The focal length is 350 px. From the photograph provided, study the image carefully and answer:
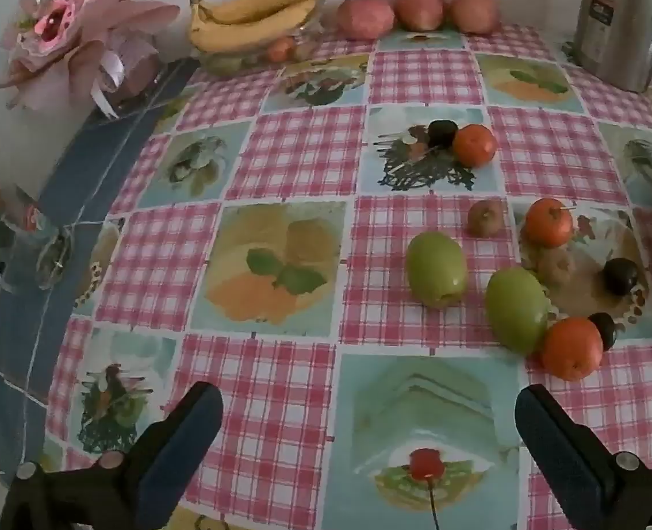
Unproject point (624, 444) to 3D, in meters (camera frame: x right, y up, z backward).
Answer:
(0.186, -0.114, -0.141)

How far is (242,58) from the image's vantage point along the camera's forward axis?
0.42m

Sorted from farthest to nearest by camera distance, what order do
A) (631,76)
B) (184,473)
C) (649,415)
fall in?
(631,76), (649,415), (184,473)

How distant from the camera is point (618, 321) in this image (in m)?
0.18

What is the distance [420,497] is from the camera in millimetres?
164

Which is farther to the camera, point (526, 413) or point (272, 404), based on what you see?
point (272, 404)

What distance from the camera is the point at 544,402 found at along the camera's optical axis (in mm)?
79

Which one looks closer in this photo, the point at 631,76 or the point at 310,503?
the point at 310,503

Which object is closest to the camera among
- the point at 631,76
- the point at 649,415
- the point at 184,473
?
the point at 184,473

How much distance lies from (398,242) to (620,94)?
0.37m

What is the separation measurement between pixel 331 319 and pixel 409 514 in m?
0.14

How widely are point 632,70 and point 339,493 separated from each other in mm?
546

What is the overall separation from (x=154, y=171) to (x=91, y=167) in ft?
0.55

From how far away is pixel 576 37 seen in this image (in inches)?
12.31

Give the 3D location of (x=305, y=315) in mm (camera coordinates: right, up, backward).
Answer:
(-15, -35, -243)

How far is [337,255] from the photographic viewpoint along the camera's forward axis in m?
0.26

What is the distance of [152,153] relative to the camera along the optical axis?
395 millimetres

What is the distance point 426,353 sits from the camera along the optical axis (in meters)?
0.21

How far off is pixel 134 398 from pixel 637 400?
371 millimetres

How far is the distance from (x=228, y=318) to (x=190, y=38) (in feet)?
1.30

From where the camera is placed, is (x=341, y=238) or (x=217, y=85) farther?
(x=217, y=85)

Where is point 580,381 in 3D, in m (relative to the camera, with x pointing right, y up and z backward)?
(0.162, -0.075, -0.174)

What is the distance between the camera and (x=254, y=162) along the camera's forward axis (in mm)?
335
